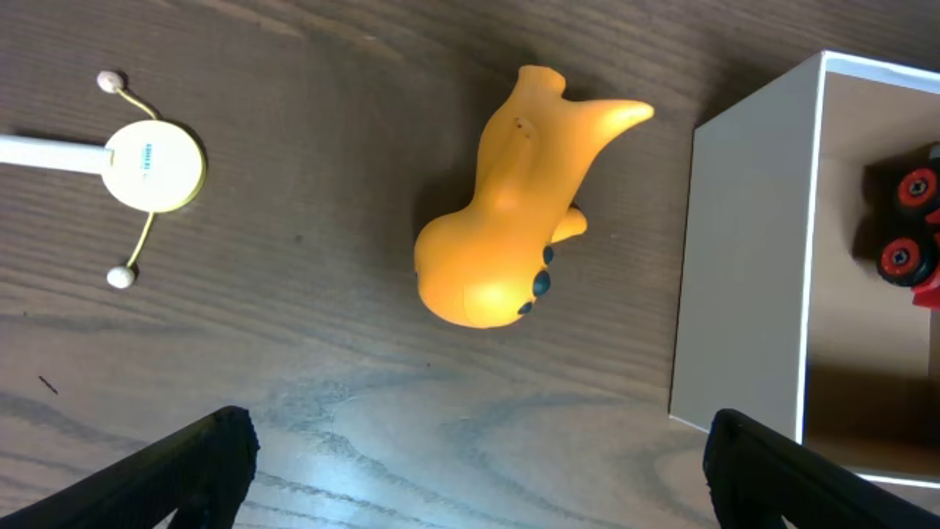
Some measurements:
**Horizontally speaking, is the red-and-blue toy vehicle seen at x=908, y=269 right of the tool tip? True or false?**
true

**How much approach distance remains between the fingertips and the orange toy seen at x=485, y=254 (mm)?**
131

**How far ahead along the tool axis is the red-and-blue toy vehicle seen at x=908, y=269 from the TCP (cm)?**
18.5

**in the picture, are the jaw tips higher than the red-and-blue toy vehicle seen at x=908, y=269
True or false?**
false

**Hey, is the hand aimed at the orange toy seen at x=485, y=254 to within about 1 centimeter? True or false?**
false

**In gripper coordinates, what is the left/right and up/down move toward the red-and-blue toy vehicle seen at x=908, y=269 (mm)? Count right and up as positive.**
263, -56

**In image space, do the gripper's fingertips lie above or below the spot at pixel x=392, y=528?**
above

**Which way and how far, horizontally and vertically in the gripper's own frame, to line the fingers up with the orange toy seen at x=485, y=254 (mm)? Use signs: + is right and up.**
6, -22

